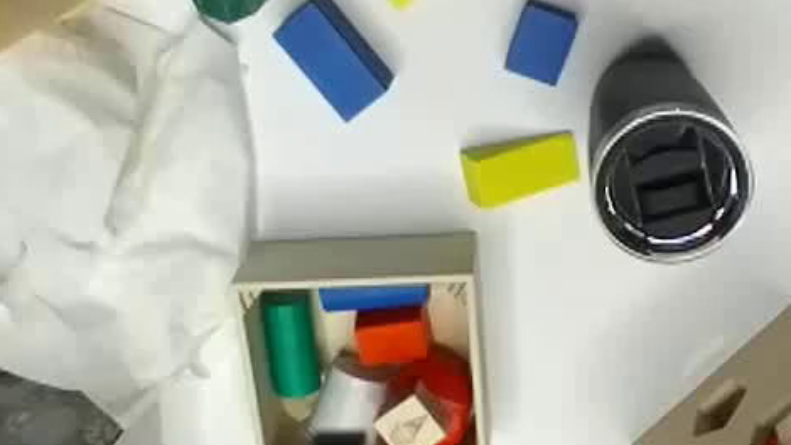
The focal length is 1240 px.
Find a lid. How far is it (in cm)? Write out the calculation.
Location: (675, 172)
Endpoints: (672, 103), (672, 260)
Size in the image = 260 - 103 = 157 px
Physical size ≈ 7.2 cm
Distance = focal length × physical size / size in the image = 1240 × 7.2 / 157 = 56.9 cm
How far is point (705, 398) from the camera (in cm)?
72.8
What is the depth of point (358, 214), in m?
0.71
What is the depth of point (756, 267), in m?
0.71
